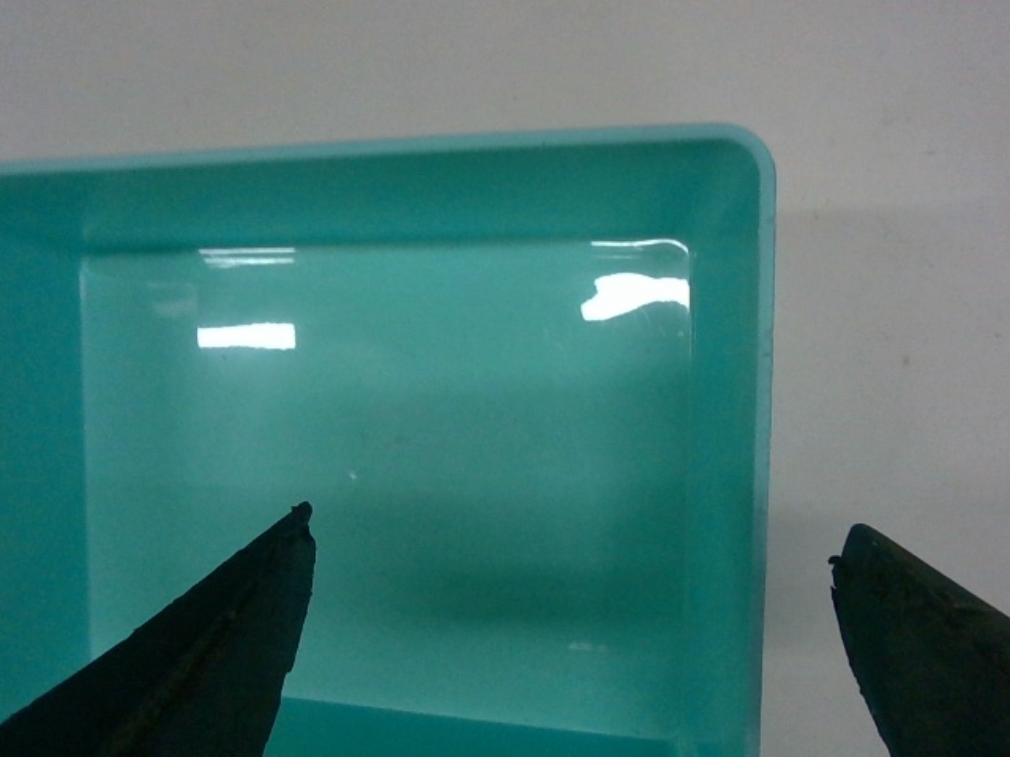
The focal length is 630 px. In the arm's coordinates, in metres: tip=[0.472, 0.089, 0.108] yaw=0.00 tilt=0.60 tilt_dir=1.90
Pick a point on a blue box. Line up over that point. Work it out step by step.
Blue box: at (411, 409)
Where the gripper would land: (628, 459)
Gap right in the picture ≈ -0.095 m
Gap up in the picture ≈ 0.020 m
Picture right, in the arm's axes = (cos(yaw), sin(yaw)) = (cos(0.00), sin(0.00)) = (1.000, 0.000)
Picture up, in the arm's axes = (-sin(yaw), cos(yaw)) = (0.000, 1.000)
Move = gap right × picture right + gap up × picture up = -0.095 × (1.000, 0.000) + 0.020 × (0.000, 1.000) = (-0.095, 0.020) m
Goal = tip + move = (0.472, 0.089) + (-0.095, 0.020) = (0.377, 0.109) m
Distance to move = √((-0.095)² + 0.020²) = 0.097 m
Lined up before moving (within 0.02 m)? 0.097 ≥ 0.02, so no
